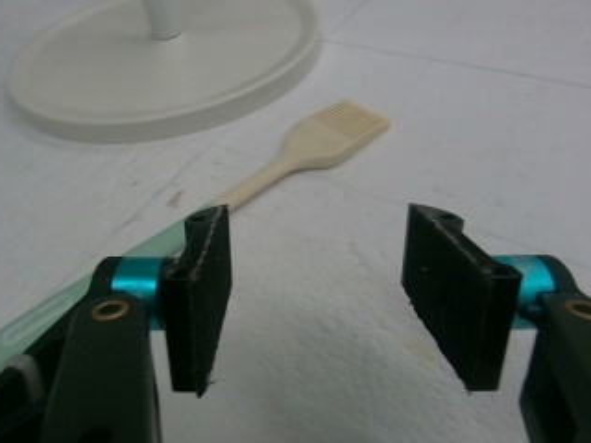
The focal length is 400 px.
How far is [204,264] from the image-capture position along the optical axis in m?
0.075

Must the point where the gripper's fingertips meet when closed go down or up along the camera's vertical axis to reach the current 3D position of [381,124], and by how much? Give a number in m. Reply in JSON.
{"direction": "up", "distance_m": 0.053}

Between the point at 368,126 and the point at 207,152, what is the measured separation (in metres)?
0.079

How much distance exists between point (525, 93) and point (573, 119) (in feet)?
0.092

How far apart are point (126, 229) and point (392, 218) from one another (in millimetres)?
108

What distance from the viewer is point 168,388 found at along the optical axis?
0.109 metres

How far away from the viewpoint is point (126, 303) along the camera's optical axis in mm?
66

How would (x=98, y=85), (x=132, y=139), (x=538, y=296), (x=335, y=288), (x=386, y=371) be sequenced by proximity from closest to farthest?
(x=538, y=296), (x=386, y=371), (x=335, y=288), (x=132, y=139), (x=98, y=85)

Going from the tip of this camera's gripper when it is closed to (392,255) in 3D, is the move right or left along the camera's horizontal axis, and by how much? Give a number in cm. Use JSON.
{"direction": "right", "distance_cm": 3.2}

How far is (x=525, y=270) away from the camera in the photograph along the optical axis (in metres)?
0.077

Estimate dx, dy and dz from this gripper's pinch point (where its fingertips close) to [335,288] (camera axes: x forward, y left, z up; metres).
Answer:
(0.028, -0.010, -0.017)

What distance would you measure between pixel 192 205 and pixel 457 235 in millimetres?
117

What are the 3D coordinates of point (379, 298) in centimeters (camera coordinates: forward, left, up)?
(13.7, -2.8, -2.6)

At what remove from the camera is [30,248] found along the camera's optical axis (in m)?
0.160

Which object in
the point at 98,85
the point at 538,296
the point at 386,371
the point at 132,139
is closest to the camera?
the point at 538,296

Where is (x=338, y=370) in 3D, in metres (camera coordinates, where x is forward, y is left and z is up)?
(0.120, -0.013, -0.044)

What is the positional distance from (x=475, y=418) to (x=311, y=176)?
10.9cm

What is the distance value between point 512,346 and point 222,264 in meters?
0.079

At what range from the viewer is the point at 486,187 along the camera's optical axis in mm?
167

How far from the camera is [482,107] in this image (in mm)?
205

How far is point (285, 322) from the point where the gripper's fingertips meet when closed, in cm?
3.4

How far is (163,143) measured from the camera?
203 millimetres

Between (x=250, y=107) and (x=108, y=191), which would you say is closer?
(x=108, y=191)

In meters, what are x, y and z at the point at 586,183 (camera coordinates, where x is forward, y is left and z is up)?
(0.164, -0.115, 0.015)

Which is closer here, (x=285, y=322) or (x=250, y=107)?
(x=285, y=322)

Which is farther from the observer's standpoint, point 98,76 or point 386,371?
point 98,76

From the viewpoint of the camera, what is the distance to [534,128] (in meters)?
0.191
